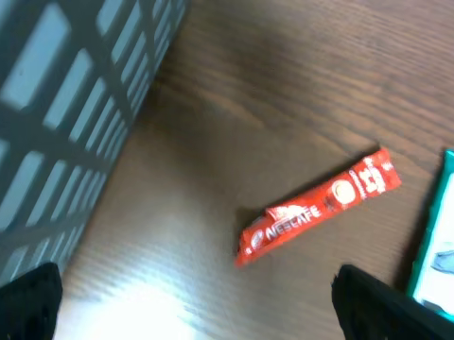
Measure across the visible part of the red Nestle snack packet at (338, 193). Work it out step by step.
True span ≈ 14.5 cm
Endpoints: (239, 244), (392, 166)
Span in the image = √((392 − 239)² + (244 − 166)²) = 172 px
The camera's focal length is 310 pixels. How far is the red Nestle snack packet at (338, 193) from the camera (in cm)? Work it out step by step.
Distance = focal length × true span ÷ span in the image = 310 × 14.5 ÷ 172 = 26.1 cm
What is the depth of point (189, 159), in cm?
26.7
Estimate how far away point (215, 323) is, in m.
0.250
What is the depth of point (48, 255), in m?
0.171
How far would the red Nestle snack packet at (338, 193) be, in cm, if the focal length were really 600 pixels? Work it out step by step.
Distance = focal length × true span ÷ span in the image = 600 × 14.5 ÷ 172 = 50.6 cm
